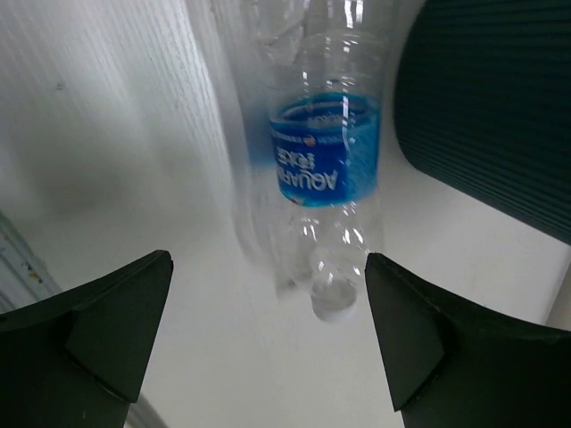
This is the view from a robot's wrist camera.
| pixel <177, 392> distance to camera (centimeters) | 25.9 |
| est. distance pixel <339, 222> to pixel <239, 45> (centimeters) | 10.8 |
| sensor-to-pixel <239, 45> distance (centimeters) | 17.4 |
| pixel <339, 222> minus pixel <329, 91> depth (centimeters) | 4.5 |
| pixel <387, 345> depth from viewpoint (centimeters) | 11.8 |
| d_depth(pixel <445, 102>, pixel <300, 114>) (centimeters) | 4.8 |
